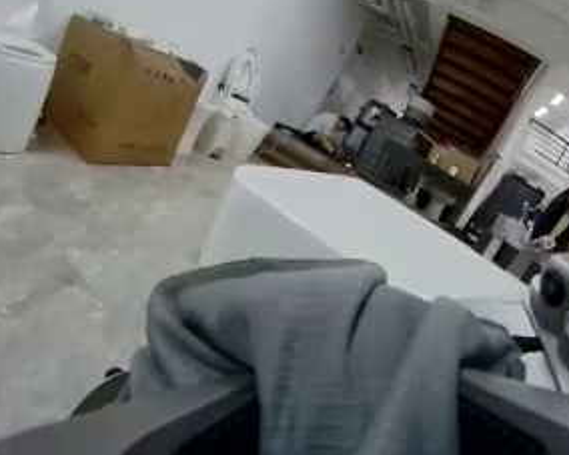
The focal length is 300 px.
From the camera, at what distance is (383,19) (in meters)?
4.010

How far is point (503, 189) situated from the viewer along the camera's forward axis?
2825mm

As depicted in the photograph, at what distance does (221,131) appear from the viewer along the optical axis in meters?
2.413

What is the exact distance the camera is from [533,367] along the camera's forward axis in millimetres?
91

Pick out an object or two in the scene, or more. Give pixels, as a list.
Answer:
- cloth (343, 399)
- bathtub (343, 229)

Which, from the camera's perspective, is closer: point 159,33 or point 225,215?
point 225,215

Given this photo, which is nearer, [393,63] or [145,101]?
[145,101]

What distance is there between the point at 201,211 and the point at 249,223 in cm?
126.1

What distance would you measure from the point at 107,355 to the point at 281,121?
3777mm

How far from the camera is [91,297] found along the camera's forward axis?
0.802 meters

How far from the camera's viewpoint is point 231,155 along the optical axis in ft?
9.062

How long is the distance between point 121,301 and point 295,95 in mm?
3707

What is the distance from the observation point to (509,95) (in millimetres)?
3149

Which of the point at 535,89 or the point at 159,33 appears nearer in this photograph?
the point at 159,33

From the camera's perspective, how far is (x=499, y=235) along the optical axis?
238.8 cm

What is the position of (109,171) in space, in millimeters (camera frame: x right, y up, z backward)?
(-905, 282, -1493)

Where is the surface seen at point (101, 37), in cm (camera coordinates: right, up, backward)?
(-97.9, 95.6, -134.9)

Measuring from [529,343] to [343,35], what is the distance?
476.3 cm
